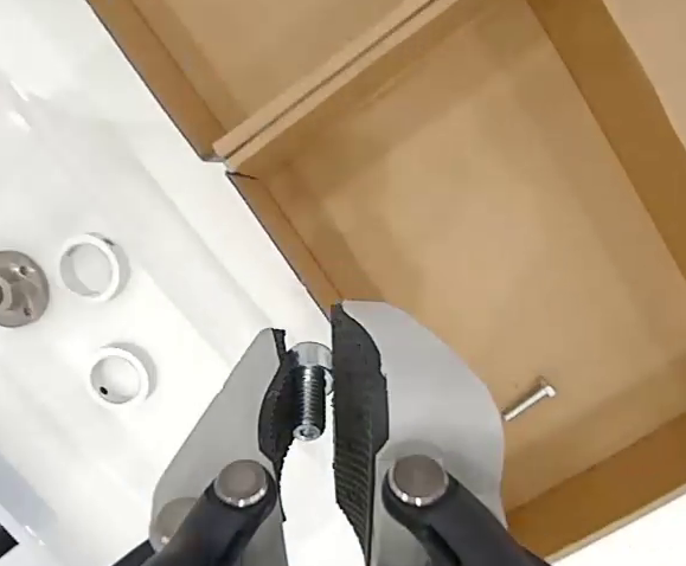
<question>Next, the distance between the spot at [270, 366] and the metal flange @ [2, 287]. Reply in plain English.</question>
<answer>Going straight from the spot at [270, 366] to the metal flange @ [2, 287] covers 14.1 inches.</answer>
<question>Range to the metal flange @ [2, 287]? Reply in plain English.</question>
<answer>The metal flange @ [2, 287] sits 15.7 inches from the camera.</answer>
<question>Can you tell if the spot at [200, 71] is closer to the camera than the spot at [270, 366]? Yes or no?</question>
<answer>No.</answer>
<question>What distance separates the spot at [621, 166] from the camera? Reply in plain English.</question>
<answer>Seen from the camera, the spot at [621, 166] lies at a depth of 14.5 inches.</answer>
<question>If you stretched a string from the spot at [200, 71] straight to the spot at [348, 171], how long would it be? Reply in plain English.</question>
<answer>A straight line from the spot at [200, 71] to the spot at [348, 171] would be 4.4 inches long.</answer>
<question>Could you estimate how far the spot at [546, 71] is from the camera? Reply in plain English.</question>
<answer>From where the picture was taken, the spot at [546, 71] is about 14.4 inches away.</answer>
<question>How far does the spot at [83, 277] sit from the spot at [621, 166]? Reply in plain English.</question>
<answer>The estimated distance from the spot at [83, 277] to the spot at [621, 166] is 14.8 inches.</answer>
